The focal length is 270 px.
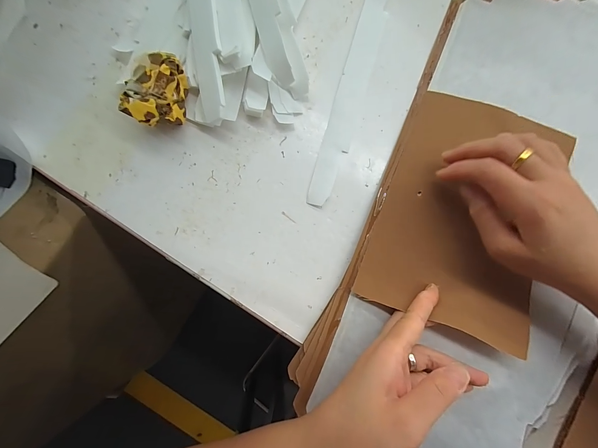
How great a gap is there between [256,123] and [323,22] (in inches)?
4.88

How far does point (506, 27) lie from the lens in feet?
0.87

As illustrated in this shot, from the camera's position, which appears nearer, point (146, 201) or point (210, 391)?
point (146, 201)

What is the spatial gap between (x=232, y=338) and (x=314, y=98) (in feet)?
2.55

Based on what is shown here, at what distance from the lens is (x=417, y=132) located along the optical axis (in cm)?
26.0

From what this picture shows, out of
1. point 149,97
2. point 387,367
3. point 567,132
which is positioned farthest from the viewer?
point 567,132

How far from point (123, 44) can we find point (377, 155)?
263 millimetres

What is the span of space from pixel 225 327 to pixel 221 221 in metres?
0.68

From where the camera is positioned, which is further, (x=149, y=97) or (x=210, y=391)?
(x=210, y=391)

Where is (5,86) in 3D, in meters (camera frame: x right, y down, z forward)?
(-0.256, -0.120, 0.239)

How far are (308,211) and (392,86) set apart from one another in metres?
0.15

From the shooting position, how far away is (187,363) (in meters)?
0.77

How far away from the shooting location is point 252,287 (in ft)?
0.80

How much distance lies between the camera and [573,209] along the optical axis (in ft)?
0.57

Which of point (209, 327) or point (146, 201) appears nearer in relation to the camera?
point (146, 201)

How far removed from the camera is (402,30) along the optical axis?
0.886 feet

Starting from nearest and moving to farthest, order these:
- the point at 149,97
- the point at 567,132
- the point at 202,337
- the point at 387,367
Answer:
the point at 387,367
the point at 149,97
the point at 567,132
the point at 202,337

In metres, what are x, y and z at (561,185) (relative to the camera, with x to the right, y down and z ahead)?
(0.171, -0.025, 0.179)

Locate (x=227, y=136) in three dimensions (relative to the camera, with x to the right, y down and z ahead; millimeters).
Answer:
(-68, -83, 258)

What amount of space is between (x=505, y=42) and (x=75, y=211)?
17.64 inches

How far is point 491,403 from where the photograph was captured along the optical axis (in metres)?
0.22

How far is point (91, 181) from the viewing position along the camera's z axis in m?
0.25

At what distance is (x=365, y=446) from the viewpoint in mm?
159
